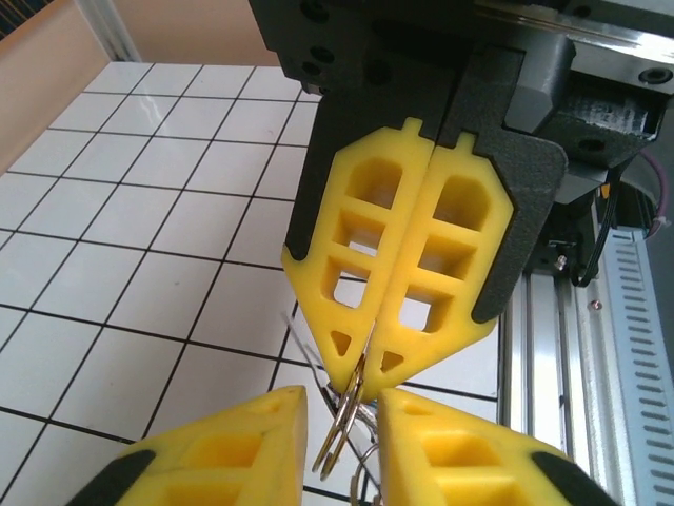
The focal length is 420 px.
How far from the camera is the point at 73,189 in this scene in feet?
1.89

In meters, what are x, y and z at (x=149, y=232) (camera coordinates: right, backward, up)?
(-0.229, -0.512, 0.028)

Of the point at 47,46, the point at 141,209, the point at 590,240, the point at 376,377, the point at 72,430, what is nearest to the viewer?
the point at 376,377

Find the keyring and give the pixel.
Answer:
(338, 438)

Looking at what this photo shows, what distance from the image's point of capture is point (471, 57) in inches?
3.29

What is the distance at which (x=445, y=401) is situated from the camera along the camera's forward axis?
35.9 cm

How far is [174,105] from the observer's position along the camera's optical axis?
0.67 metres

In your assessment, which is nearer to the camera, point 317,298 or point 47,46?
point 317,298

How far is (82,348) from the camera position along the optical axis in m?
0.43

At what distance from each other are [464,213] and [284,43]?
0.202 feet

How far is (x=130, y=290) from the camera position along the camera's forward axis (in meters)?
0.46

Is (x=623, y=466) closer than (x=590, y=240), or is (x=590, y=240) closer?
(x=623, y=466)

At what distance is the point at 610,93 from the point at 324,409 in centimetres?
32.6

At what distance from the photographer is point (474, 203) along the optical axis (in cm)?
9.4

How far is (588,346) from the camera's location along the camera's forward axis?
1.213 feet

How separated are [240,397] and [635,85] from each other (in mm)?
366

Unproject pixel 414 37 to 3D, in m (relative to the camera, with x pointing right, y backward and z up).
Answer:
(0.017, -0.090, 0.048)

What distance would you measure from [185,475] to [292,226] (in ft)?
0.18
